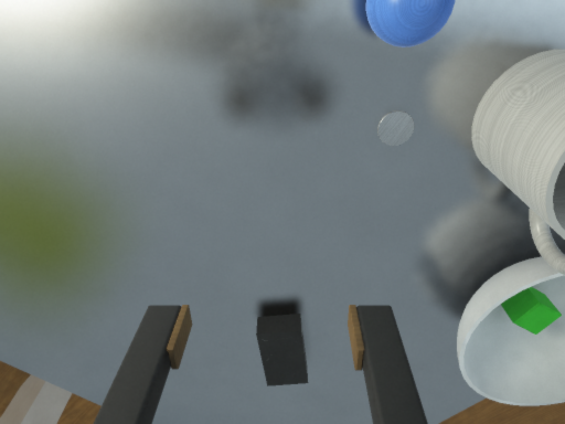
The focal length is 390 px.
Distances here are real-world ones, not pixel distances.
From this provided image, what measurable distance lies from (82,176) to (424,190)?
22.2 cm

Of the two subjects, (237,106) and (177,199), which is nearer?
(237,106)

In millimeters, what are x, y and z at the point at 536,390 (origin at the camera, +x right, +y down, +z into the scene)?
(196, 137, 302)

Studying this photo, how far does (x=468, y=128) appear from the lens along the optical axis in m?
0.236

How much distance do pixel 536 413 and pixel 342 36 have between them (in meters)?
2.192

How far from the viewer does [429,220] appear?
269 mm

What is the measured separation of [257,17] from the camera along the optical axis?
205 mm

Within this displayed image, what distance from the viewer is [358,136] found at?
0.781ft

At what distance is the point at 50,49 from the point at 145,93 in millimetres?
53

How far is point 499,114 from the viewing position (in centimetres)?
20.7

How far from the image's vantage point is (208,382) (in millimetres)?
358

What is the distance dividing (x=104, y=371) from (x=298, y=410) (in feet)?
0.603

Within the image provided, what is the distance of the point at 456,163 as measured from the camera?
0.247m

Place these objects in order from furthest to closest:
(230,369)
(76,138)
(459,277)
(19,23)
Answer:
(230,369), (459,277), (76,138), (19,23)

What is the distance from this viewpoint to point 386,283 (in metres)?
0.297

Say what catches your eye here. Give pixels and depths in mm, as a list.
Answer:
- coin (395, 128): 233 mm
- block (283, 349): 309 mm
- bowl (509, 348): 316 mm
- ball (407, 20): 171 mm

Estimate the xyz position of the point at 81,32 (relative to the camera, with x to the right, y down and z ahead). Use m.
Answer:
(-0.107, -0.095, 0.209)

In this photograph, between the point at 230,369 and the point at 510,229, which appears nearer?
the point at 510,229
